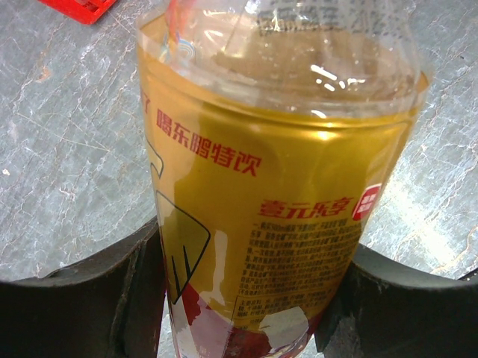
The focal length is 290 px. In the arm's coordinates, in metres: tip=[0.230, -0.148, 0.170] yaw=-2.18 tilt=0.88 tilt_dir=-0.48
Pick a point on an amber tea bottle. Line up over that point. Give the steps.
Amber tea bottle: at (276, 187)
Where the gripper would land: (239, 218)
Error right in the image ≈ 0.022 m
Error up in the image ≈ 0.018 m
Image right, in the arm's axes = (cos(yaw), sin(yaw)) = (cos(-2.18), sin(-2.18)) = (-0.572, -0.820)
Image up, in the arm's axes = (-sin(yaw), cos(yaw)) = (0.820, -0.572)
Move = error right × image right + error up × image up = 0.022 × (-0.572, -0.820) + 0.018 × (0.820, -0.572) = (0.002, -0.028) m
Target = tip + move = (0.230, -0.148) + (0.002, -0.028) = (0.232, -0.176) m
Length of the move = √(0.002² + (-0.028)²) = 0.028 m
Lined up before the move (within 0.02 m)? 0.028 ≥ 0.02, so no
